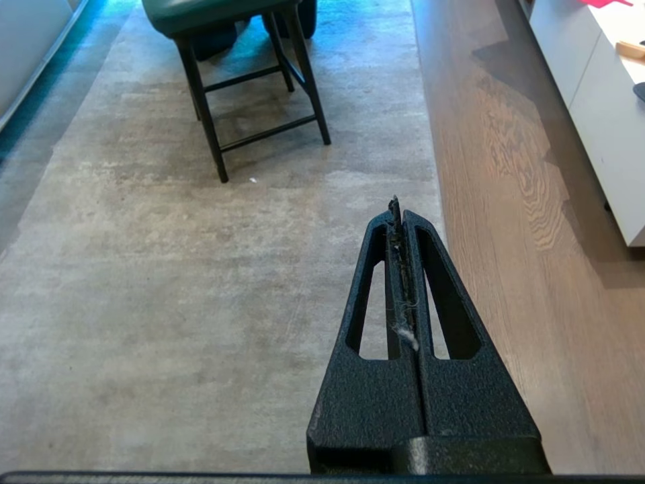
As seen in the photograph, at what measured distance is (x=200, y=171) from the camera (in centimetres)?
164.4

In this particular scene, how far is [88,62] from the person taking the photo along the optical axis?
2.174m

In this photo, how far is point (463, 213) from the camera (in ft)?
4.555

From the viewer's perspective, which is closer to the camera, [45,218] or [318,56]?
[45,218]

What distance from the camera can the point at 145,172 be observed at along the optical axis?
1674 millimetres

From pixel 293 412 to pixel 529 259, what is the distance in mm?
808

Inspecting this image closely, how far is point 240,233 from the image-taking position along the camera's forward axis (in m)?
1.453

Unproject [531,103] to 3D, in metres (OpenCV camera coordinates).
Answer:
(0.826, -0.548, 1.654)

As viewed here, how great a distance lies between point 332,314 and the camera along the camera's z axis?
4.072ft

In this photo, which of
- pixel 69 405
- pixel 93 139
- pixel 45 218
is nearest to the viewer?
pixel 69 405

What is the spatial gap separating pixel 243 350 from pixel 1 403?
2.136ft

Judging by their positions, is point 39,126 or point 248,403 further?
point 39,126

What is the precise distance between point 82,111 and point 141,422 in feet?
4.600

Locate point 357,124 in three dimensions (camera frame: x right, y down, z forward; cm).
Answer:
(14.0, -45.6, 169.2)

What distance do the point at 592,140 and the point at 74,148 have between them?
1.897 meters

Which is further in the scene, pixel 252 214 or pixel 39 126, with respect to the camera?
pixel 39 126

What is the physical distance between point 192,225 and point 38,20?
1.186 metres

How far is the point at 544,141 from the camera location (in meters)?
1.532

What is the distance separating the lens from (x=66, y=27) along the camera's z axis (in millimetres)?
2059

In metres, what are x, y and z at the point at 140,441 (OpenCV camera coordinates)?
(-0.453, 0.501, 1.121)

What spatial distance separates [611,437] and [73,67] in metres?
2.551

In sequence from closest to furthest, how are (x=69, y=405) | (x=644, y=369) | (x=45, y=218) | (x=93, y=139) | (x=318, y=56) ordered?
(x=644, y=369) → (x=69, y=405) → (x=45, y=218) → (x=93, y=139) → (x=318, y=56)

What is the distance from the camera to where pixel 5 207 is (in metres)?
1.657
